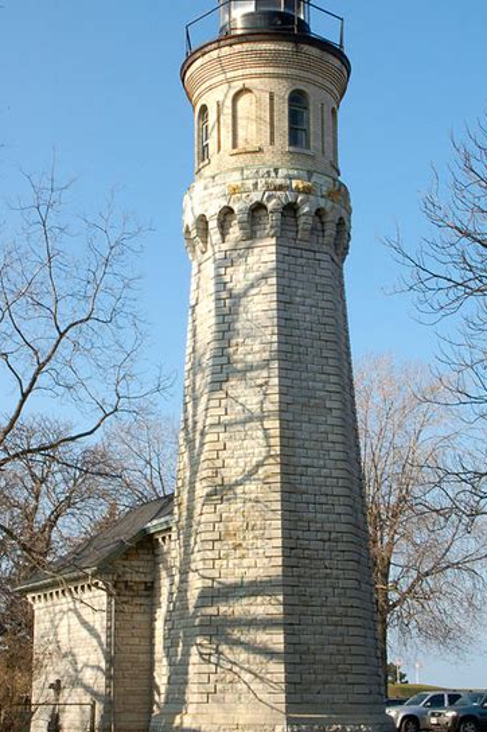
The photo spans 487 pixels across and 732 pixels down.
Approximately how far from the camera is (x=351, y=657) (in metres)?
21.6

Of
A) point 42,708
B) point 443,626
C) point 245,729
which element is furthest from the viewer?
point 443,626

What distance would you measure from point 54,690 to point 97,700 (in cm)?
302

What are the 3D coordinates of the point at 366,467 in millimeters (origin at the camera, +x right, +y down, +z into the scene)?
(4300, 3550, 38499)

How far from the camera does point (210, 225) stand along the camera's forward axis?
24.2 m

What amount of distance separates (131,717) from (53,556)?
14.9m

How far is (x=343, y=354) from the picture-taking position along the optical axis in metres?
23.9

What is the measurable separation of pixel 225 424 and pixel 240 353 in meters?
1.53

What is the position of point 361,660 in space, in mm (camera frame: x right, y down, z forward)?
(2334, 5827, 21752)

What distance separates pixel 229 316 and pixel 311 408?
103 inches

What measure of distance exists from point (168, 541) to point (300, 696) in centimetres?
578

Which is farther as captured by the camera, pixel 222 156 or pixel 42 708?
pixel 42 708

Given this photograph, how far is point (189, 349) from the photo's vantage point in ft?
80.4

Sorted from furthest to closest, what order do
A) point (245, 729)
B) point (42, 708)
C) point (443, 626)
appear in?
point (443, 626), point (42, 708), point (245, 729)

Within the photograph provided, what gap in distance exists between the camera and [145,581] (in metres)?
26.1

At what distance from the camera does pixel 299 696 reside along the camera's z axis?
20.9m

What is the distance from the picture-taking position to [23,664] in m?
30.0

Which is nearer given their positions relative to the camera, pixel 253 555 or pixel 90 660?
pixel 253 555

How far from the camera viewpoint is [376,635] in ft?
74.3

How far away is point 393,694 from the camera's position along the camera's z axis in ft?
199

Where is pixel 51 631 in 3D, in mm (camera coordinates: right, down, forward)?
(-5182, 7184, 29511)

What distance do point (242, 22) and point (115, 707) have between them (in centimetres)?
1611

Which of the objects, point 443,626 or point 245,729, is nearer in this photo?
point 245,729
